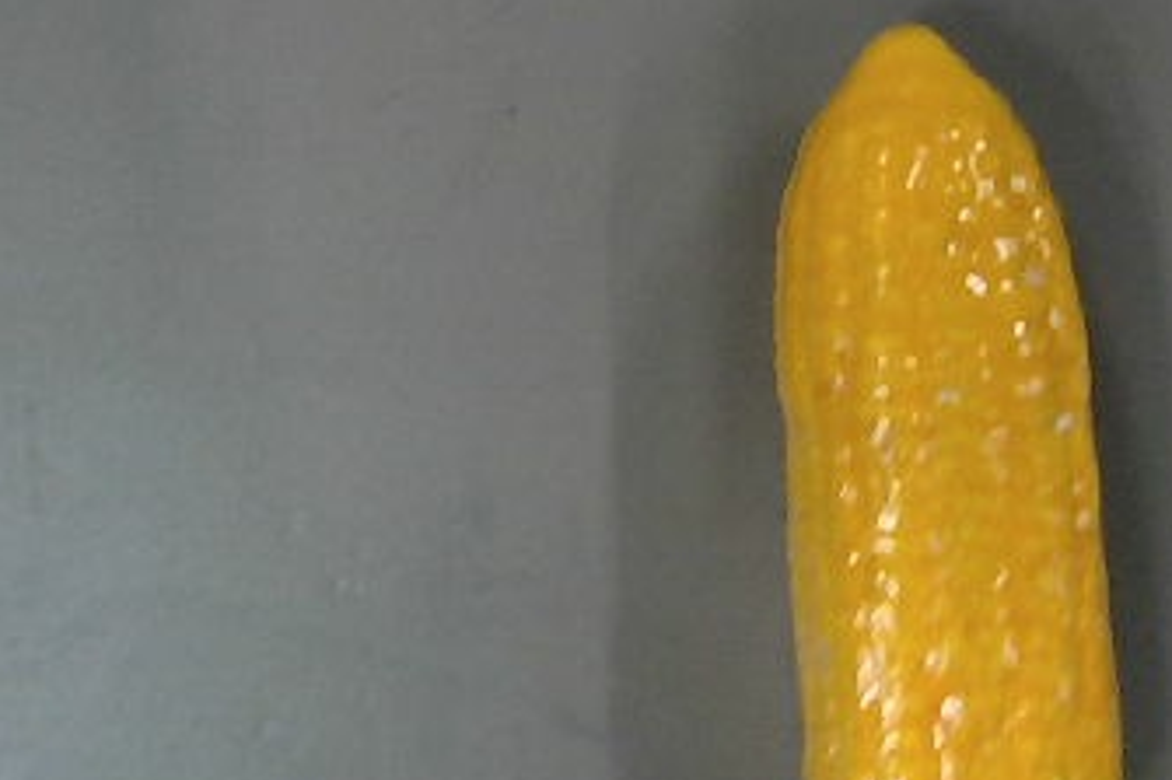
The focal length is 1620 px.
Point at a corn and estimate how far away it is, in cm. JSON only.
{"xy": [956, 659], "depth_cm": 20.5}
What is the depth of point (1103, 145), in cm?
23.7
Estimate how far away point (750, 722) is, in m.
0.248
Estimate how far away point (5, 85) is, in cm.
24.0
